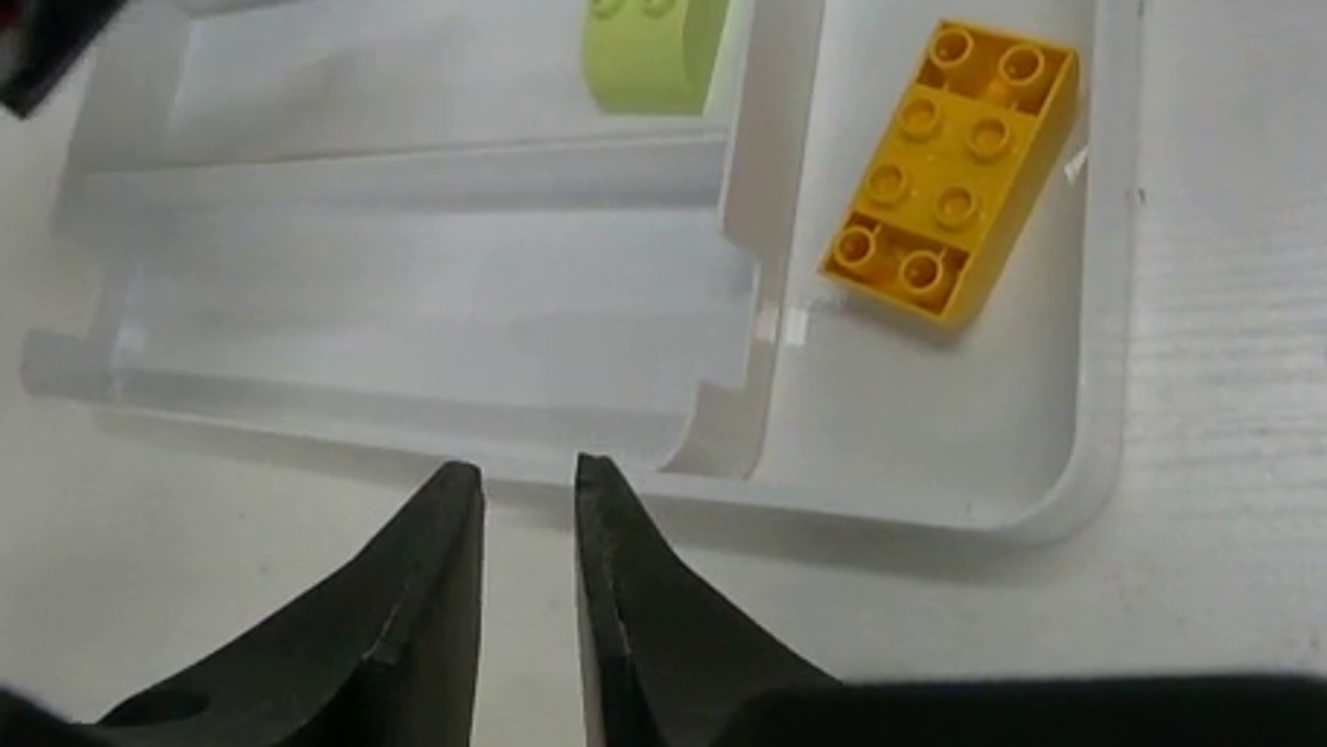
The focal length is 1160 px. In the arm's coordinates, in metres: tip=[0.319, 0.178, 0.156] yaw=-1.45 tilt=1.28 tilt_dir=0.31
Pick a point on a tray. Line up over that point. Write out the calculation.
Tray: pixel (371, 223)
Going straight down, the gripper lands at: (875, 591)
Error right in the image ≈ -0.146 m
Error up in the image ≈ 0.124 m
Image right, in the arm's axes = (cos(yaw), sin(yaw)) = (cos(-1.45), sin(-1.45)) = (0.121, -0.993)
Image up, in the arm's axes = (-sin(yaw), cos(yaw)) = (0.993, 0.121)
Move = error right × image right + error up × image up = -0.146 × (0.121, -0.993) + 0.124 × (0.993, 0.121) = (0.105, 0.160) m
Goal = tip + move = (0.319, 0.178) + (0.105, 0.160) = (0.424, 0.338) m
Distance to move = √(0.105² + 0.160²) = 0.191 m
Lined up before moving (within 0.02 m)? 0.191 ≥ 0.02, so no
